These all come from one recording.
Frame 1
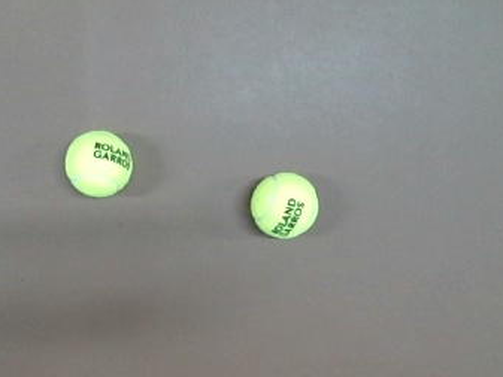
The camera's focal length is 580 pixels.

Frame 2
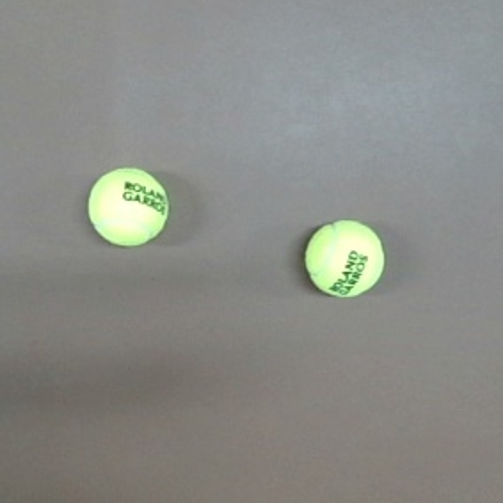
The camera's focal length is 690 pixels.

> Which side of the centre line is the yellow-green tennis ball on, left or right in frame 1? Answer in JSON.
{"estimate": "left"}
